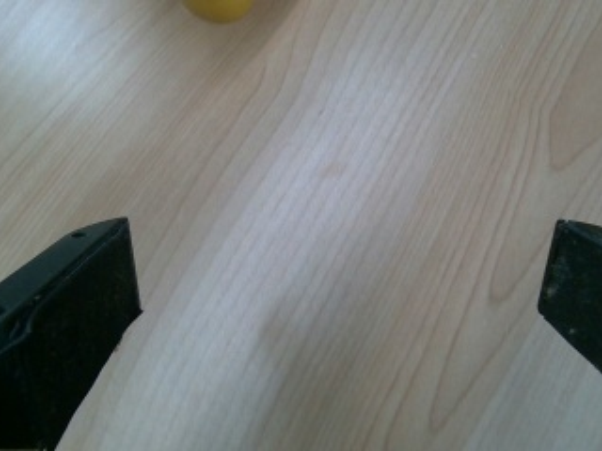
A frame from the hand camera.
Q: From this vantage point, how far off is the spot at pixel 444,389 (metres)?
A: 0.142
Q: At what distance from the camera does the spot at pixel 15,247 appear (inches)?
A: 7.0
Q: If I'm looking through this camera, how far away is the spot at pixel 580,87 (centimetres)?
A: 16.6
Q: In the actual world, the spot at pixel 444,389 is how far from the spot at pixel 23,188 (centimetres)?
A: 19.7
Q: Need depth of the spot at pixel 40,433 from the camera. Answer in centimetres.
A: 6.1
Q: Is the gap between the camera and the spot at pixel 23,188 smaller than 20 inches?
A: yes
